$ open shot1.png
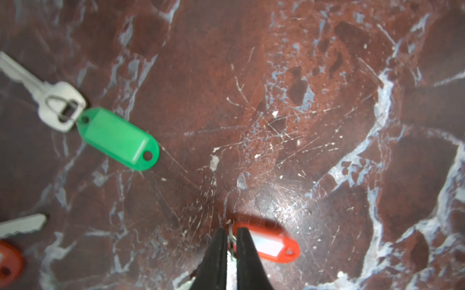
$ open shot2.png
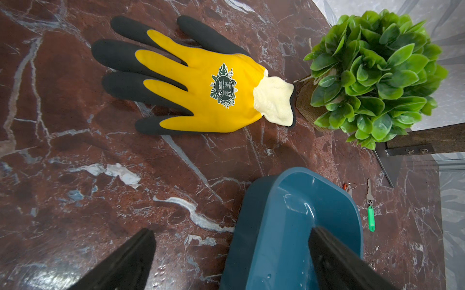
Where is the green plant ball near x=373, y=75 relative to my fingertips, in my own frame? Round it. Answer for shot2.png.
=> Right 0.14 m / up 0.07 m / forward 0.11 m
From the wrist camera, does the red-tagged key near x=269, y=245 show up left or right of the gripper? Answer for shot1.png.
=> Right
